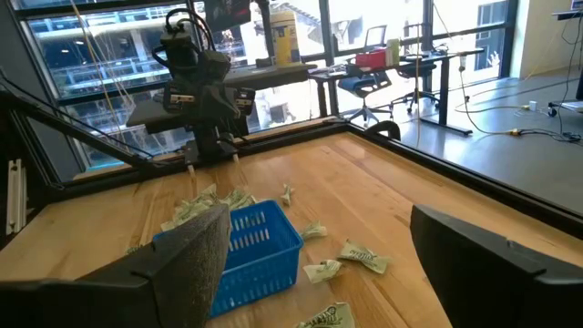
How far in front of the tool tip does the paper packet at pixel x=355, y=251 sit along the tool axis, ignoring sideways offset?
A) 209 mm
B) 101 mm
A) 209 mm
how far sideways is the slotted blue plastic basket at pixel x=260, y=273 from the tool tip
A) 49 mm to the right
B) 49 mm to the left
B) 49 mm to the left
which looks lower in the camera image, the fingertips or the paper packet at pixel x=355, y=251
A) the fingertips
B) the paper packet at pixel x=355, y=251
B) the paper packet at pixel x=355, y=251
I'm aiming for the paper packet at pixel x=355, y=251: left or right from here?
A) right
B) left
A) right
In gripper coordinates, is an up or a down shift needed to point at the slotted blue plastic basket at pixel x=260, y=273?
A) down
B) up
A) down
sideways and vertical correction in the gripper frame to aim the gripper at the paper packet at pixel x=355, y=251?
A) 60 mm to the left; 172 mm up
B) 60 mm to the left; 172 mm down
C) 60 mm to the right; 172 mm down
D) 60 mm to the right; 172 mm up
C) 60 mm to the right; 172 mm down
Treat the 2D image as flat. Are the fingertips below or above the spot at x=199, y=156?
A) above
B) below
B) below
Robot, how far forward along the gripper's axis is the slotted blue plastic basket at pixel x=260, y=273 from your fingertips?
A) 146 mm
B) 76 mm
A) 146 mm
